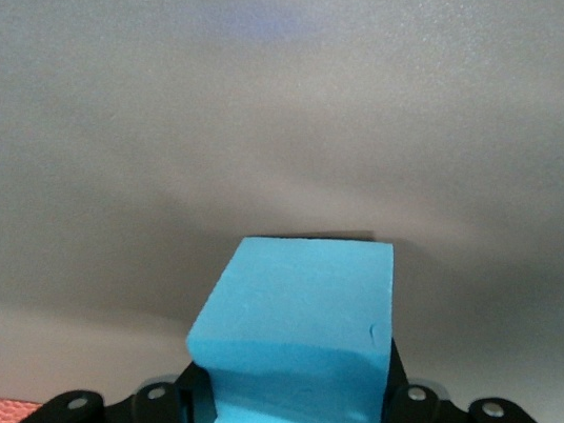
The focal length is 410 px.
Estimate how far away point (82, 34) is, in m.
0.14
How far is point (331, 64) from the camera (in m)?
0.14
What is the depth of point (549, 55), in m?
0.14
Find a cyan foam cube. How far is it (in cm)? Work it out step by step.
Pixel: (289, 336)
Edge pixels: (188, 348), (389, 353)
Size in the image = sqrt((389 - 188)^2 + (353 - 348)^2) = 201 px
Physical size ≈ 6.0 cm
Depth = focal length * physical size / size in the image = 410 * 6.0 / 201 = 12.2 cm
